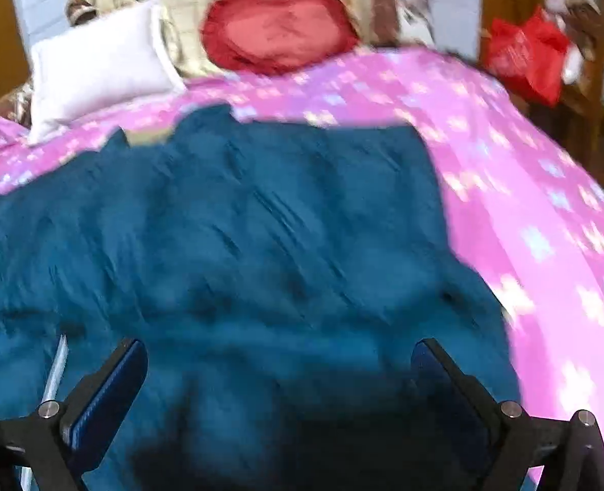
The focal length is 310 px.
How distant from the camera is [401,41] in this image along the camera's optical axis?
78.7 centimetres

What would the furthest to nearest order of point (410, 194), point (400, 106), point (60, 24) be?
point (60, 24)
point (400, 106)
point (410, 194)

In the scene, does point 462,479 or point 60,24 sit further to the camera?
point 60,24

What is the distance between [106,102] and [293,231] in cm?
69.7

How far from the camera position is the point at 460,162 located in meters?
0.345

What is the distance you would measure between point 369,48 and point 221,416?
3.160ft

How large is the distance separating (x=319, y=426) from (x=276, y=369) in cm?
3.8

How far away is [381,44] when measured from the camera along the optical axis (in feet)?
2.536

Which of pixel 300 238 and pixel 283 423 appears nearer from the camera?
pixel 283 423

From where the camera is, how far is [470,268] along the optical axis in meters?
0.168

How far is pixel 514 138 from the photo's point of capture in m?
0.414

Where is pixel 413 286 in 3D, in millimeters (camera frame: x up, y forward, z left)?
(-22, 164, -62)

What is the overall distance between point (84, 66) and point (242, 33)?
1.461ft

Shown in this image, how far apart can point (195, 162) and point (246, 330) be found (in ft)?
0.423

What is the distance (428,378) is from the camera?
96 mm

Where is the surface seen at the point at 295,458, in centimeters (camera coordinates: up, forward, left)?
(-9.7, 12.0, 0.1)

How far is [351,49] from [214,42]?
1.318 ft

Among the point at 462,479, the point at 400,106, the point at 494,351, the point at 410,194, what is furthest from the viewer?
the point at 400,106

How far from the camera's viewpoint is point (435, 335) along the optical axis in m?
0.157

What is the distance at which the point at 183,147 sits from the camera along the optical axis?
23.0 cm

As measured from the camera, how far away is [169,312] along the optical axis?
15.2 centimetres

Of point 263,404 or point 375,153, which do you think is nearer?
point 263,404

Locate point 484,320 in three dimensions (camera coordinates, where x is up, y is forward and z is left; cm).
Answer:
(-4.3, 16.0, -10.9)
